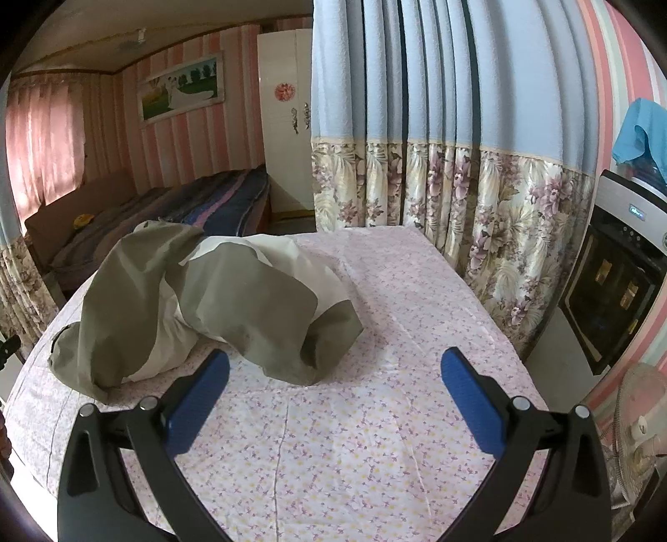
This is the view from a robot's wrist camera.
Hey, which is nearer the camera, the spot at column 412, row 483 or the spot at column 527, row 214? Answer: The spot at column 412, row 483.
how far away is the floral cloth @ column 375, row 438 from the camera in this shot
Give it in centimetres. Answer: 22.4 cm.
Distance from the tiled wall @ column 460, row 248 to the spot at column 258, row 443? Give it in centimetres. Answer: Not in frame.
